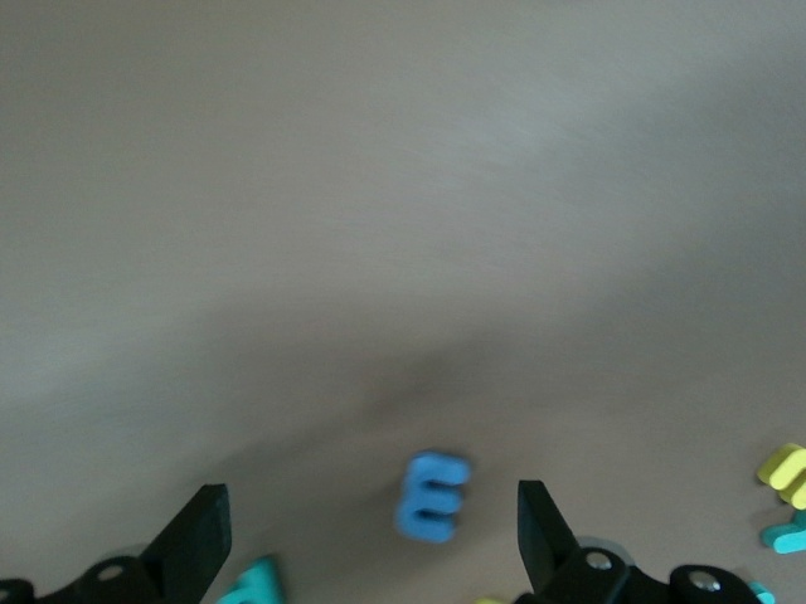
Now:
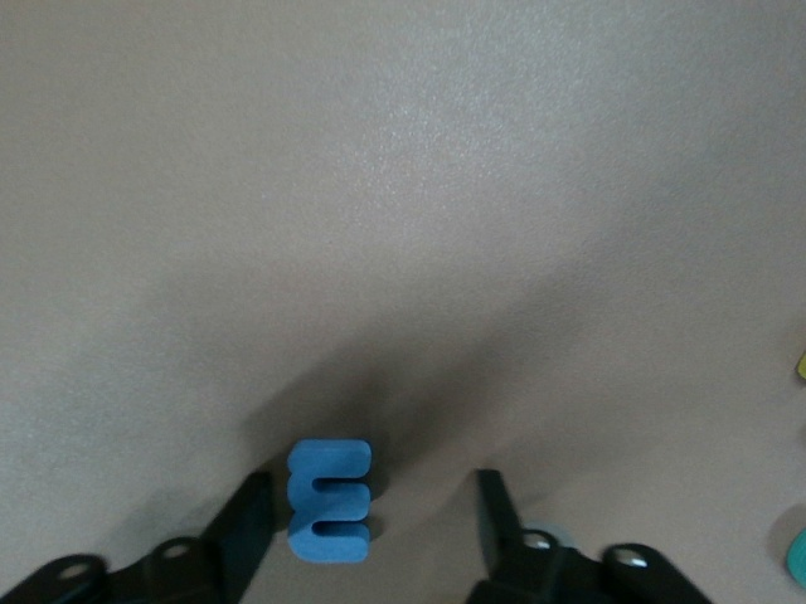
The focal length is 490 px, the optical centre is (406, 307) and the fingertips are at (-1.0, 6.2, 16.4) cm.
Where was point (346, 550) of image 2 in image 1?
[434, 533]
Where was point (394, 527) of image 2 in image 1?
[473, 521]
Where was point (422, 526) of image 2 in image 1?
[493, 524]
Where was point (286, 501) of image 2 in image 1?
[398, 491]
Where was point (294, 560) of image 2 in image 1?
[393, 534]
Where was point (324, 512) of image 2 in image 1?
[426, 504]
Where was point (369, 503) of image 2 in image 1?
[460, 503]
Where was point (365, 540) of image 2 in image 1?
[450, 527]
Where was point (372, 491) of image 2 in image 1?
[463, 495]
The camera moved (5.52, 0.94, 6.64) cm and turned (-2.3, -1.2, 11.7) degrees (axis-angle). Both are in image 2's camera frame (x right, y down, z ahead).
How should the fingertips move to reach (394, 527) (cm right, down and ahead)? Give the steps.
In image 1: (473, 521)
Lens distortion: small
Without the rotation = (473, 521) rotated by (2.3, 1.2, -11.7) degrees = (522, 480)
Parallax in x = 522 − 394 = 128 px
Pixels from centre = 522 − 406 = 116 px
Depth = (focal length × move right − pixels from centre × move ahead) ÷ parallax = (490 × 5.52 − 116 × 6.64) ÷ 128 = (2704.8 − 770.24) ÷ 128 = 1934.56 ÷ 128 = 15.1 cm
Right of the camera = (x − centre x) × depth ÷ focal length = (394 − 406) × 15.1 ÷ 490 = -0.4 cm
Down from the camera = (y − centre y) × depth ÷ focal length = (527 − 307) × 15.1 ÷ 490 = 6.8 cm
Offset = (right, down, depth) − fingertips = (-0.4, 6.8, 15.1) − (-1.0, 6.2, 16.4) = (0.6, 0.6, -1.3) cm
If I closed now, would that point be between the fingertips? yes
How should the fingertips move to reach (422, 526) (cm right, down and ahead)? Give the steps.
In image 1: (493, 524)
Lens distortion: small
Without the rotation = (493, 524) rotated by (2.3, 1.2, -11.7) degrees = (542, 479)
Parallax in x = 542 − 422 = 120 px
Pixels from centre = 542 − 406 = 136 px
Depth = (focal length × move right − pixels from centre × move ahead) ÷ parallax = (490 × 5.52 − 136 × 6.64) ÷ 120 = (2704.8 − 903.04) ÷ 120 = 1801.76 ÷ 120 = 15.0 cm
Right of the camera = (x − centre x) × depth ÷ focal length = (422 − 406) × 15.0 ÷ 490 = 0.5 cm
Down from the camera = (y − centre y) × depth ÷ focal length = (526 − 307) × 15.0 ÷ 490 = 6.7 cm
Offset = (right, down, depth) − fingertips = (0.5, 6.7, 15.0) − (-1.0, 6.2, 16.4) = (1.5, 0.5, -1.4) cm
If I closed now, would that point be between the fingertips? yes
